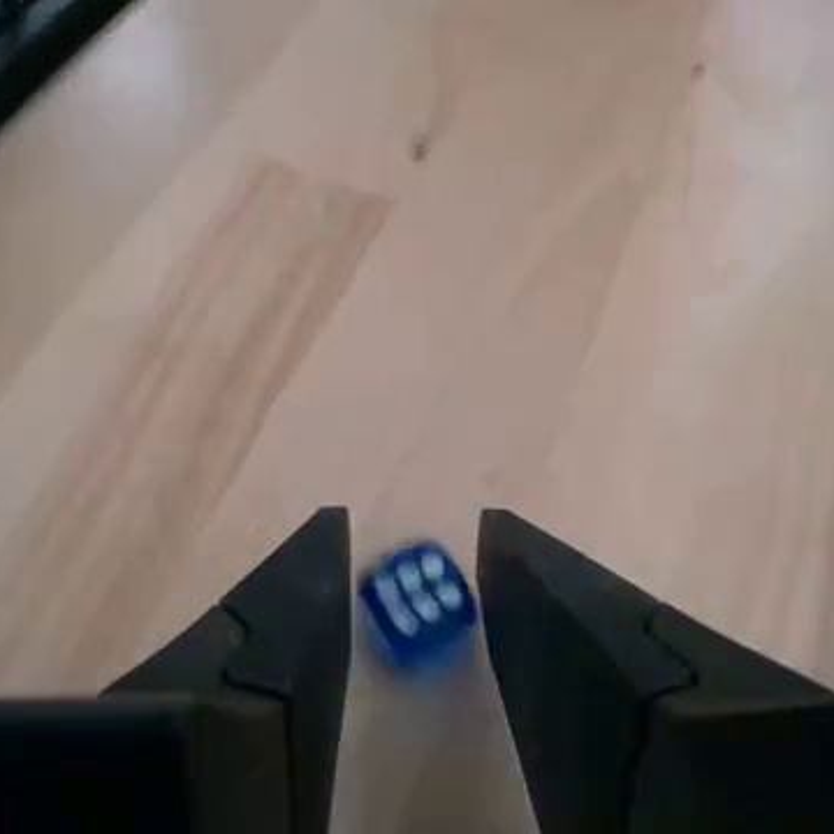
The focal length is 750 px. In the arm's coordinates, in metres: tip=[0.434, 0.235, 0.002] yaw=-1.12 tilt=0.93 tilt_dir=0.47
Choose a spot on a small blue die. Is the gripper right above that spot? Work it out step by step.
Small blue die: pixel (418, 608)
Going straight down, the gripper lands at: (427, 542)
Error right in the picture: about -0.002 m
Error up in the picture: about -0.010 m
Picture right, in the arm's axes = (cos(yaw), sin(yaw)) = (cos(-1.12), sin(-1.12)) = (0.436, -0.900)
Picture up, in the arm's axes = (-sin(yaw), cos(yaw)) = (0.900, 0.436)
Move = error right * picture right + error up * picture up = -0.002 * (0.436, -0.900) + (-0.010) * (0.900, 0.436) = (-0.010, -0.003) m
New position = tip + move = (0.434, 0.235) + (-0.010, -0.003) = (0.424, 0.232) m
Length of the move = sqrt((-0.010)^2 + (-0.003)^2) = 0.010 m
Lined up (within 0.02 m)? 0.010 < 0.02, so yes
